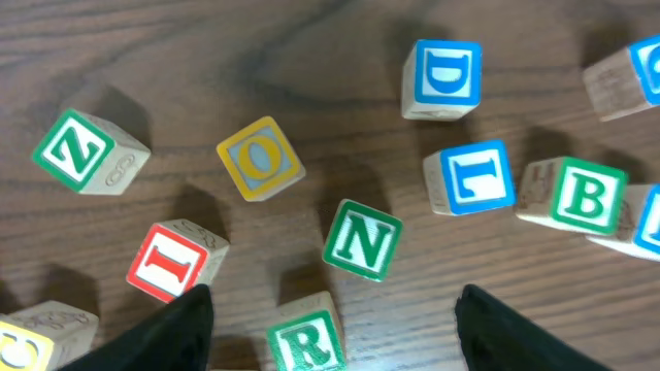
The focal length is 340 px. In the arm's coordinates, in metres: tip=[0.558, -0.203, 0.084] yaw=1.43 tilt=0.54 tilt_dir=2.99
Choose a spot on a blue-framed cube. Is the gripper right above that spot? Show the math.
Blue-framed cube: at (470, 187)
Where the gripper would land: (329, 262)
Error right in the image ≈ 0.063 m
Error up in the image ≈ 0.038 m
Image right, in the arm's axes = (cos(yaw), sin(yaw)) = (cos(1.43), sin(1.43)) = (0.140, 0.990)
Image up, in the arm's axes = (-sin(yaw), cos(yaw)) = (-0.990, 0.140)
Move = error right × image right + error up × image up = 0.063 × (0.140, 0.990) + 0.038 × (-0.990, 0.140) = (-0.029, 0.068) m
Goal = tip + move = (0.558, -0.203) + (-0.029, 0.068) = (0.529, -0.135) m
Length of the move = √((-0.029)² + 0.068²) = 0.074 m
Lined up (within 0.02 m)? 0.074 ≥ 0.02, so no
